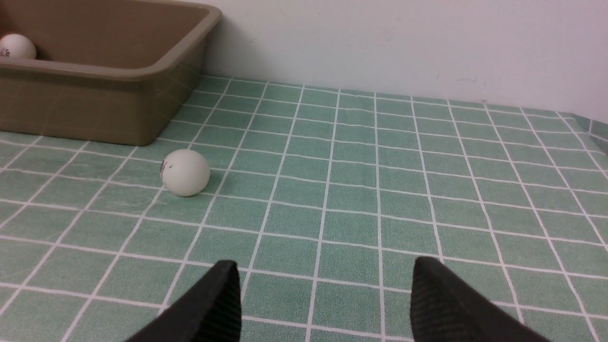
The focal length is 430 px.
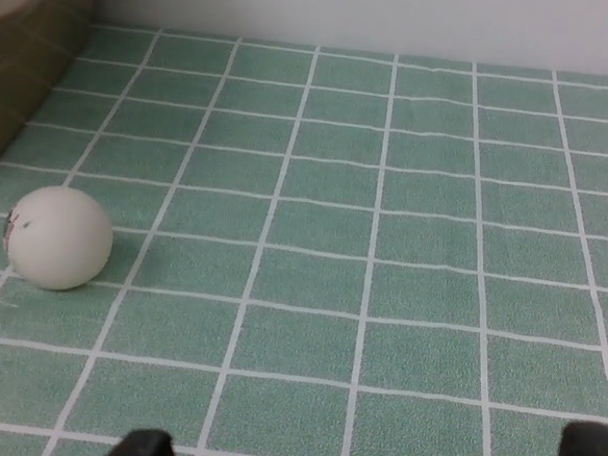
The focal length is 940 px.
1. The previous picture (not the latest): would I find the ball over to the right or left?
left
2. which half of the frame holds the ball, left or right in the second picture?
left
